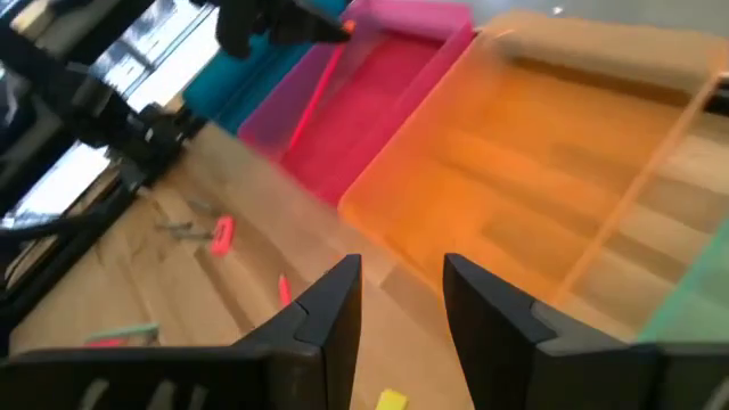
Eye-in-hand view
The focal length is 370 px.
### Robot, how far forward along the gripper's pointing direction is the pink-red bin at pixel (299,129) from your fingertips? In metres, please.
0.412

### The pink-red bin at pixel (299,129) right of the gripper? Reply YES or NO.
NO

